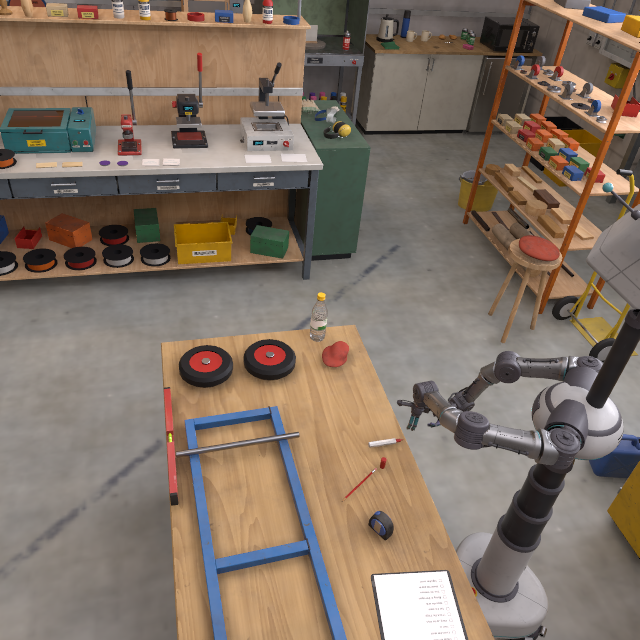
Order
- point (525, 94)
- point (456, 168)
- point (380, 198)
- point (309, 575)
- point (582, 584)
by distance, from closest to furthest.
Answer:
point (309, 575) → point (582, 584) → point (380, 198) → point (456, 168) → point (525, 94)

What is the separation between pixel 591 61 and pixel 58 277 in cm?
531.6

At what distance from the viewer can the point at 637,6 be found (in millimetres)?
5271

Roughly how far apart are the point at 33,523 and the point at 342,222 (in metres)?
2.75

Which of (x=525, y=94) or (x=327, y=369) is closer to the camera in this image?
(x=327, y=369)

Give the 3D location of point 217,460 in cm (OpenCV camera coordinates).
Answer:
(-33.1, 45.3, 192.7)

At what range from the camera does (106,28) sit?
11.846ft

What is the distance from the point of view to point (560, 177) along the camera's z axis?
151.83 inches

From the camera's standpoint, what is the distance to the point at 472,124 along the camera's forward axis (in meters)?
6.75

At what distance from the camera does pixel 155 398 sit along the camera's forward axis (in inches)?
130.60

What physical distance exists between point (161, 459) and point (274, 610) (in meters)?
1.59

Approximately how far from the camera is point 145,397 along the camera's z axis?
331.7 centimetres

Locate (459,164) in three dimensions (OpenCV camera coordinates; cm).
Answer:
(144.1, -160.6, 616.8)

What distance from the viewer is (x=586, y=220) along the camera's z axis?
14.040ft

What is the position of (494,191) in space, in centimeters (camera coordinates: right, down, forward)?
(154.0, -113.4, 526.8)

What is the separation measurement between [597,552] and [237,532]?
75.67 inches

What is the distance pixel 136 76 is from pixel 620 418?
345.7cm

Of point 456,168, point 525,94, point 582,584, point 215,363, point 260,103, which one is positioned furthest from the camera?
point 525,94

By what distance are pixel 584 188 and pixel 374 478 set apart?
2601mm

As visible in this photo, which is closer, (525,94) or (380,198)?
(380,198)

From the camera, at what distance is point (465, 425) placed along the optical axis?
1.63m

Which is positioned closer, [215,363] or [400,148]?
[215,363]

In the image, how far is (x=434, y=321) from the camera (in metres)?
4.07
